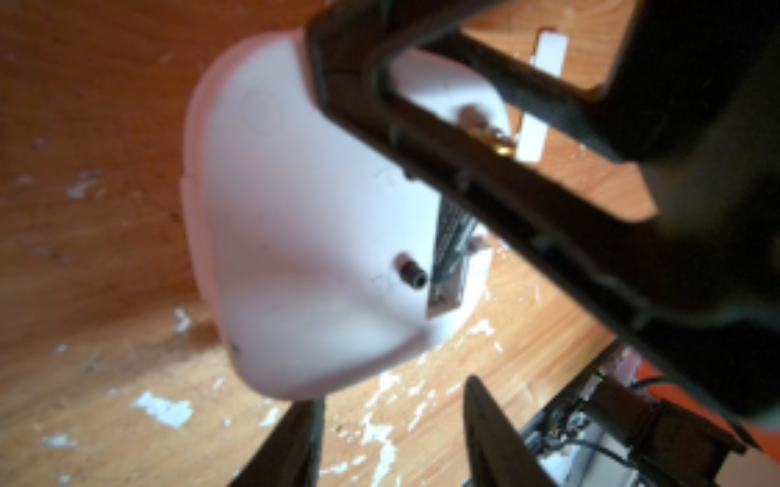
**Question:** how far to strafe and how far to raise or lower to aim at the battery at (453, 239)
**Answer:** 1.7 centimeters to the right, 5.2 centimeters up

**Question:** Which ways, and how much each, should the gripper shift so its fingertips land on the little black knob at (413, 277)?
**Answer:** 0.5 centimeters to the right, 4.5 centimeters up, 0.0 centimeters back

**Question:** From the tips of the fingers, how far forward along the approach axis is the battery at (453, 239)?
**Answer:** about 0.8 centimeters

